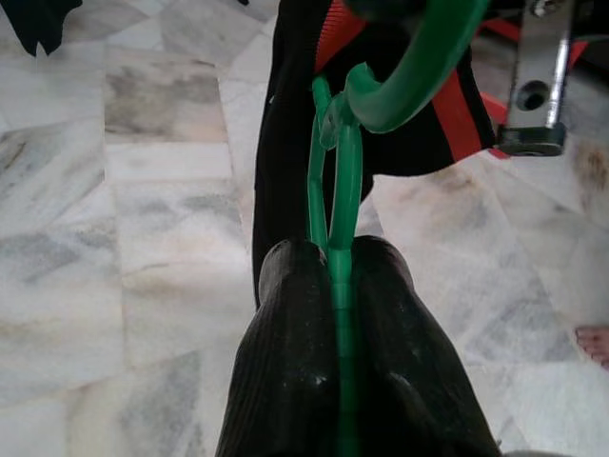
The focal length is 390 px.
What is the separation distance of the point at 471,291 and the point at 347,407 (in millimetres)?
907

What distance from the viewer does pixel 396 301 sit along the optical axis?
0.067m

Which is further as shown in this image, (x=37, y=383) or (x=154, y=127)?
(x=154, y=127)

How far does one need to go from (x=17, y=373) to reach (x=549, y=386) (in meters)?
1.053

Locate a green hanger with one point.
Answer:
(344, 190)

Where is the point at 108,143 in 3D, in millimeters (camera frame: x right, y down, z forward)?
(-504, -213, 969)

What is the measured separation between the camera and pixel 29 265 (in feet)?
2.693

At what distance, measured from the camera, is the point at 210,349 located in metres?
0.775

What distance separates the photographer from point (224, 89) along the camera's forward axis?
42.39 inches

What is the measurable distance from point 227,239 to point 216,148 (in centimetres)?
25.7

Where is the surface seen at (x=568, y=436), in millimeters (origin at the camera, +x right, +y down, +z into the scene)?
(506, 407, 757)

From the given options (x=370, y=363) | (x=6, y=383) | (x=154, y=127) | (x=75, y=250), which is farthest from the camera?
(x=154, y=127)

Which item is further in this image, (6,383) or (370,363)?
(6,383)

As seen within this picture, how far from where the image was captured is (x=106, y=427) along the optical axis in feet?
2.309

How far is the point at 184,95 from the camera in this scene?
105.6 centimetres

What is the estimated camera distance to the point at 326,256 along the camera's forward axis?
0.085 m

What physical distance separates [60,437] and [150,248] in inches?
15.01

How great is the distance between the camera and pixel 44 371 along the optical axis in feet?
2.409
